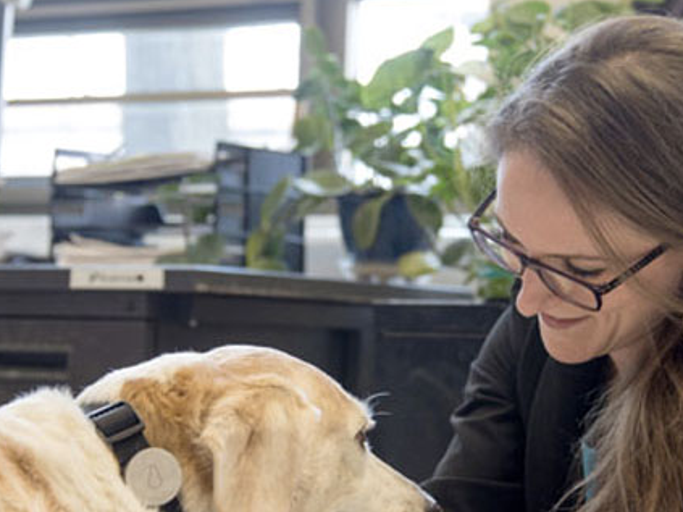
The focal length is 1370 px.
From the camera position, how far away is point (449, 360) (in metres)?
2.30

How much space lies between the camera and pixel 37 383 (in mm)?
2166

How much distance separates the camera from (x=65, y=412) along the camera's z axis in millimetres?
1239

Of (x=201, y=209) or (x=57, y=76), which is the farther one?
(x=57, y=76)

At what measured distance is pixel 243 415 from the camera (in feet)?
4.11

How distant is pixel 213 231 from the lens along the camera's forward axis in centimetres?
273

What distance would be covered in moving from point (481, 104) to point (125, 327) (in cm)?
88

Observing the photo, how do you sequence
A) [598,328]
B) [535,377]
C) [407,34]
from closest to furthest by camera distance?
[598,328]
[535,377]
[407,34]

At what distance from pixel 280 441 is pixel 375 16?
2553mm

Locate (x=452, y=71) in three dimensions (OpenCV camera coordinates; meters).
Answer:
(0.21, -0.35, 2.65)

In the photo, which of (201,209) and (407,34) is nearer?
(201,209)

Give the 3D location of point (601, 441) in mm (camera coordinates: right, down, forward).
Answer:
(283, 203, 1490)

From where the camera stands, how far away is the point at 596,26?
1454 mm

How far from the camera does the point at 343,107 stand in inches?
110

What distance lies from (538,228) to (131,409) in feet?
1.46

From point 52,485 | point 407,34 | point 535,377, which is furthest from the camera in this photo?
point 407,34

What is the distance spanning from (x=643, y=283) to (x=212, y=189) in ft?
4.90

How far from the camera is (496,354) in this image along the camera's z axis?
1712mm

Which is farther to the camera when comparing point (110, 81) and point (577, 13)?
point (110, 81)

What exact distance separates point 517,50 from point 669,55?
1159 mm

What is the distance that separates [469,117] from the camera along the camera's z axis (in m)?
2.58

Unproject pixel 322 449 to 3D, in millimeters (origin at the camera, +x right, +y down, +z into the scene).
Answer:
(-19, 195, 1368)

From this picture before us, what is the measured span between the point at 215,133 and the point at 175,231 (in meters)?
0.97
